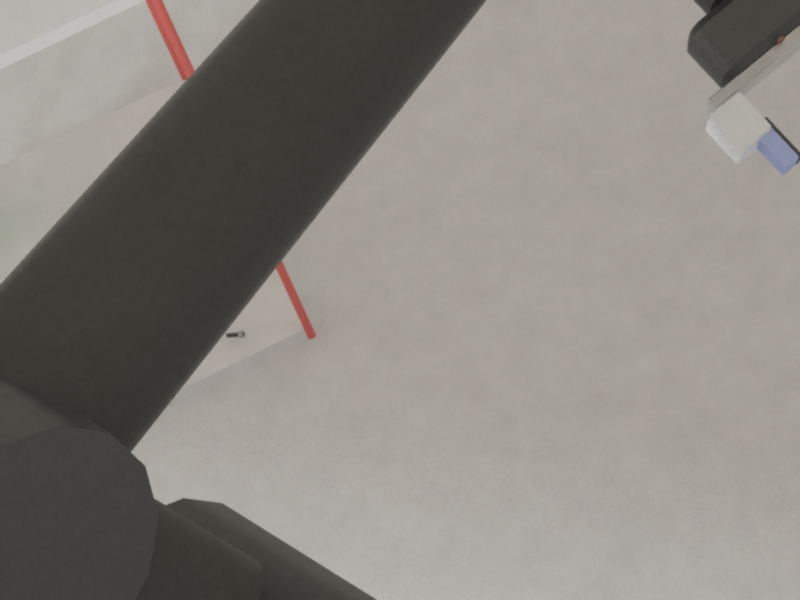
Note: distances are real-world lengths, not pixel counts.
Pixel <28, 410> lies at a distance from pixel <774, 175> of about two hundred twelve centimetres.
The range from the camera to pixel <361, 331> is two hundred seventy-seven centimetres.
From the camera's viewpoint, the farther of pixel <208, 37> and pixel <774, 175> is pixel <208, 37>.
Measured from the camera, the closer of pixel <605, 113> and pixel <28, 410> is pixel <28, 410>.
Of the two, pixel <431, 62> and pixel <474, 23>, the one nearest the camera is pixel <431, 62>.
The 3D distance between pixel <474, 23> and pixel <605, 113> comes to thirty-three centimetres.
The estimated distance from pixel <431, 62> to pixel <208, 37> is two hundred forty-seven centimetres.
